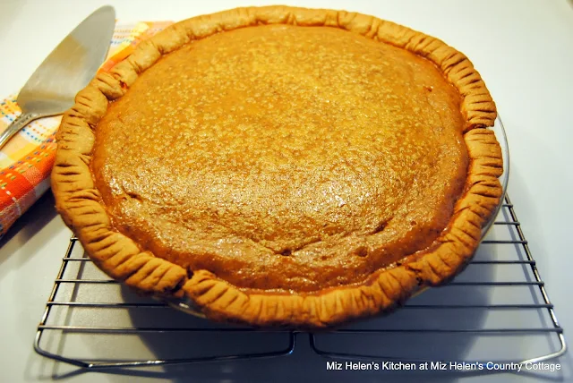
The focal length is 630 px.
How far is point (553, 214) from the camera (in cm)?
42.4
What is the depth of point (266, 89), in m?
0.393
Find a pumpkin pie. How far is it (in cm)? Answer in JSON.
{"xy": [281, 164], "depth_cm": 35.9}
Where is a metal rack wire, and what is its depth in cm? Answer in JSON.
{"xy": [338, 343], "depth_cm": 36.5}
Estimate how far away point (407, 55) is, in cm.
43.0
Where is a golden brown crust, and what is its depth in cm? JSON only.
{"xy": [270, 303], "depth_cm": 31.7}
